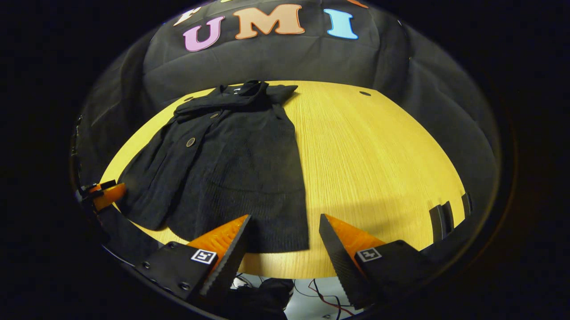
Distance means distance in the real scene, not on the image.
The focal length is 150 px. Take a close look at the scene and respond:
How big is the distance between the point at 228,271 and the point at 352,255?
82mm

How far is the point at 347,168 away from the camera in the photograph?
0.649 feet

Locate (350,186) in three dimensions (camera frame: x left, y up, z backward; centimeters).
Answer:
(-8.8, -1.8, -17.6)

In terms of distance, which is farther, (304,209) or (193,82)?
(193,82)

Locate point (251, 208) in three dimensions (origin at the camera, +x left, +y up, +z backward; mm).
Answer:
(35, -45, -161)

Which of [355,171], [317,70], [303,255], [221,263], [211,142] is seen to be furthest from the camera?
[317,70]

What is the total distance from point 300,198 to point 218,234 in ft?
0.333

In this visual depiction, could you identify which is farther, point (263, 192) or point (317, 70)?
point (317, 70)

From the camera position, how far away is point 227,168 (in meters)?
0.193

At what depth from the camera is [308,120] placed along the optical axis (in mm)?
297

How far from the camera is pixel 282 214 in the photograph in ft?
0.509

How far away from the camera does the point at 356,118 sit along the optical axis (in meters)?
0.308

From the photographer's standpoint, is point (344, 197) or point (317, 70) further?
point (317, 70)

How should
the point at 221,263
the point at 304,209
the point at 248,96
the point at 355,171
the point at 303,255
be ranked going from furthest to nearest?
the point at 248,96 → the point at 355,171 → the point at 304,209 → the point at 303,255 → the point at 221,263

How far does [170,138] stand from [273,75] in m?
0.633

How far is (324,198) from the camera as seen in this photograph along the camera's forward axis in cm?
16.7

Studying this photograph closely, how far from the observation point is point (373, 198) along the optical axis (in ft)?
0.529

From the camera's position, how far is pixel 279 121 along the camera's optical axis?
0.899ft

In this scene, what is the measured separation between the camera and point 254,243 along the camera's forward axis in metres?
0.135

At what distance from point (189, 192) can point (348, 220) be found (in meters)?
0.207

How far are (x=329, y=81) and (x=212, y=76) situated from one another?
647mm

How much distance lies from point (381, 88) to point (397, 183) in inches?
31.11

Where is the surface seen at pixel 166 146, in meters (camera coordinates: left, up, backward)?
(0.246, 0.067, -0.235)
